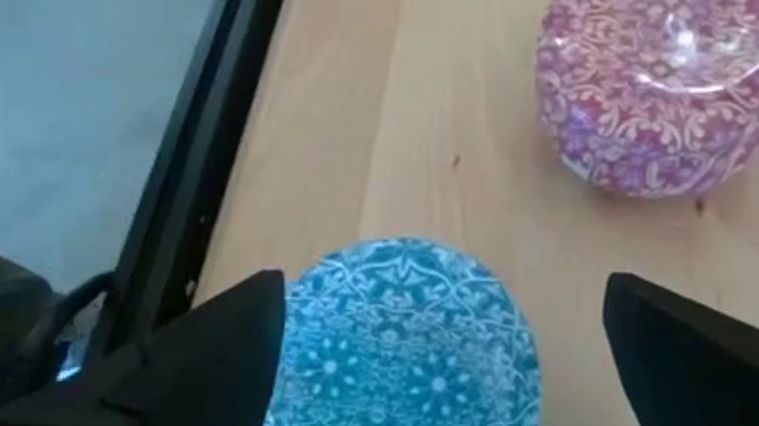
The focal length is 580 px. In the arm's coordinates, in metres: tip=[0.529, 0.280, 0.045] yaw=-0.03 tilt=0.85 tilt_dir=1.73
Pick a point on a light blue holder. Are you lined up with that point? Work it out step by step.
Light blue holder: pixel (398, 376)
Going straight down, the gripper lands at: (457, 311)
Error right in the image ~ -0.013 m
Error up in the image ~ -0.012 m
Image right, in the arm's axes = (cos(yaw), sin(yaw)) = (cos(-0.03), sin(-0.03)) = (1.000, -0.030)
Image up, in the arm's axes = (-sin(yaw), cos(yaw)) = (0.030, 1.000)
Move = error right * image right + error up * image up = -0.013 * (1.000, -0.030) + (-0.012) * (0.030, 1.000) = (-0.013, -0.012) m
Goal = tip + move = (0.529, 0.280) + (-0.013, -0.012) = (0.516, 0.268) m
Length of the move = sqrt((-0.013)**2 + (-0.012)**2) = 0.018 m
Lined up (within 0.02 m)? 0.018 < 0.02, so yes
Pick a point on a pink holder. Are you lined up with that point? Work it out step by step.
Pink holder: pixel (673, 67)
Going straight down, the gripper lands at: (457, 311)
Error right in the image ~ 0.052 m
Error up in the image ~ 0.056 m
Image right, in the arm's axes = (cos(yaw), sin(yaw)) = (cos(-0.03), sin(-0.03)) = (1.000, -0.030)
Image up, in the arm's axes = (-sin(yaw), cos(yaw)) = (0.030, 1.000)
Move = error right * image right + error up * image up = 0.052 * (1.000, -0.030) + 0.056 * (0.030, 1.000) = (0.054, 0.054) m
Goal = tip + move = (0.529, 0.280) + (0.054, 0.054) = (0.583, 0.334) m
Length of the move = sqrt(0.054**2 + 0.054**2) = 0.076 m
Lined up (within 0.02 m)? 0.076 >= 0.02, so no
